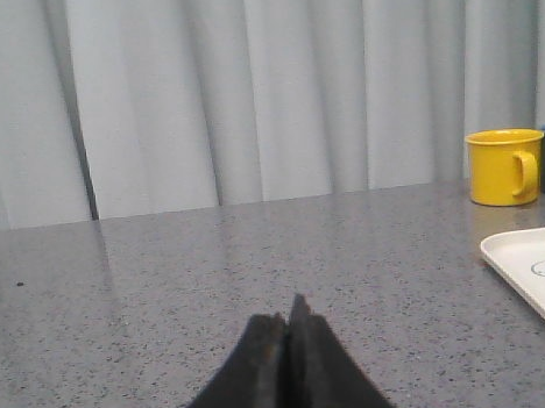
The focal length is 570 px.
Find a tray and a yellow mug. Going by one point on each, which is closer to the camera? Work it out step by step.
Tray: at (533, 259), depth: about 44.0 cm
Yellow mug: at (504, 155), depth: about 57.2 cm
Compare the depths: 44.0 < 57.2
Answer: tray
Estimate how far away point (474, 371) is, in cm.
30.5
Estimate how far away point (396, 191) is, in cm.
70.3
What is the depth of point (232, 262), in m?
0.52
